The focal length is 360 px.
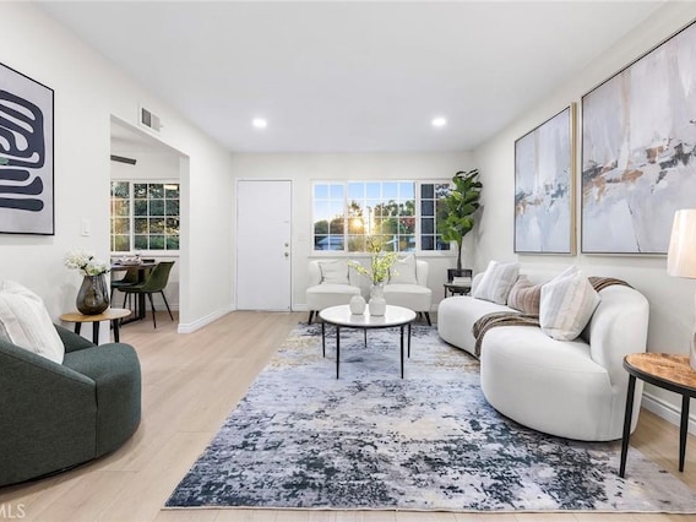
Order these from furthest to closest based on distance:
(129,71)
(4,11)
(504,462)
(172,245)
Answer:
(172,245) > (129,71) > (4,11) > (504,462)

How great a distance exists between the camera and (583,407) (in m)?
1.91

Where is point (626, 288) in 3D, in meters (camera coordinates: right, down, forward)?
(1.78, 0.17, 2.31)

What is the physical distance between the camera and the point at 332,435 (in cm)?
201

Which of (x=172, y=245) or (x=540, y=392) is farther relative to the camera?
(x=172, y=245)

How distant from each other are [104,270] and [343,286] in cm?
310

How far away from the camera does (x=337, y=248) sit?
5.95 metres

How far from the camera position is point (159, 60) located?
9.63ft

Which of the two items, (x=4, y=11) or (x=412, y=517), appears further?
(x=4, y=11)

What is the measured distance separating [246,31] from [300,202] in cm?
344

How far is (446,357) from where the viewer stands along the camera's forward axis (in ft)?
11.3

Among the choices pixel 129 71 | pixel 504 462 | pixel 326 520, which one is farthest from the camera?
pixel 129 71

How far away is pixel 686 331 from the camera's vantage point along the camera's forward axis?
2118mm

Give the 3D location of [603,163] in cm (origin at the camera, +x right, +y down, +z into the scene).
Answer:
(196, -75, 277)

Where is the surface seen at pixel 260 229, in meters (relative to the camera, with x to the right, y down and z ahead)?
(-1.45, -0.52, 5.94)

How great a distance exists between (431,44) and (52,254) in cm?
307

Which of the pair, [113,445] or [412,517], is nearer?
[412,517]

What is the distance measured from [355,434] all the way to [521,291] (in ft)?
7.03

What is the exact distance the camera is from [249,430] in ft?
6.79

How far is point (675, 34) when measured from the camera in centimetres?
215

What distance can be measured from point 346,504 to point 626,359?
1.42m

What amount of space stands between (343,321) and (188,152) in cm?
297

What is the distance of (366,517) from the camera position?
4.65 ft
